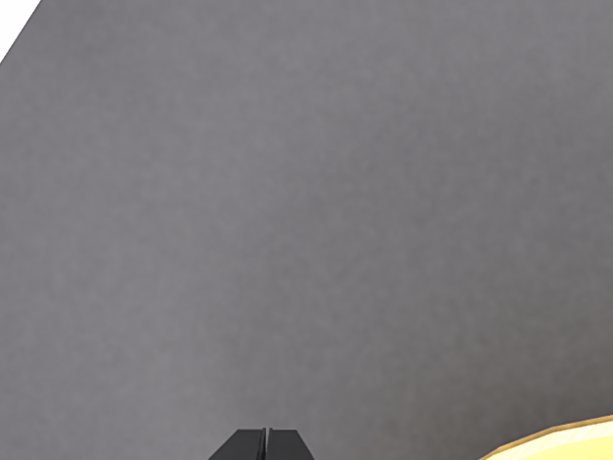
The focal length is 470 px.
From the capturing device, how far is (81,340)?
8.57 inches

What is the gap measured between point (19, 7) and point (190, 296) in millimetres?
1558

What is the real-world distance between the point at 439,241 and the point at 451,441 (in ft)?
0.24

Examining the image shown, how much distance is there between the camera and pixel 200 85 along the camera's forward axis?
18.9cm

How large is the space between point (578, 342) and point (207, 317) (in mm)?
137

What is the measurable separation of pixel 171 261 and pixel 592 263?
0.16m

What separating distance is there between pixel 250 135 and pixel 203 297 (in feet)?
0.23

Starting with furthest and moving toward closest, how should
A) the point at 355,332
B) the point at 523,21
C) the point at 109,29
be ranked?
1. the point at 109,29
2. the point at 355,332
3. the point at 523,21

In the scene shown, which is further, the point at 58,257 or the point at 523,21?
the point at 58,257

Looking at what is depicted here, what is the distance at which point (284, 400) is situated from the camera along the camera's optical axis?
7.46 inches

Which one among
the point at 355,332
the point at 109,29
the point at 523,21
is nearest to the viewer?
the point at 523,21

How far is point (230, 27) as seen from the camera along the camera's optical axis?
18.3 centimetres

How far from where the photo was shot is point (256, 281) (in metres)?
0.19

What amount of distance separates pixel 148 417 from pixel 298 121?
145 millimetres

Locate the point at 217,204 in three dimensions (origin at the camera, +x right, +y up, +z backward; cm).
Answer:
(-3.6, 1.0, -19.1)

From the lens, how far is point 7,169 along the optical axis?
22.2cm

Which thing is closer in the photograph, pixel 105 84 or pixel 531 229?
pixel 531 229

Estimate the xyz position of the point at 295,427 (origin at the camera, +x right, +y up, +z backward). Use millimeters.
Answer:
(-4, -79, -189)

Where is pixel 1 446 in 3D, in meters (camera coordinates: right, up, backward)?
(-0.155, -0.110, -0.239)

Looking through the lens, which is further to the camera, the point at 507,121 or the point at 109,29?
the point at 109,29

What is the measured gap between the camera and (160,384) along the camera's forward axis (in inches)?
8.14

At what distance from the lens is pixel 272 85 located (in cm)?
18.0

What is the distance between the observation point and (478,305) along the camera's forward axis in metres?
0.16
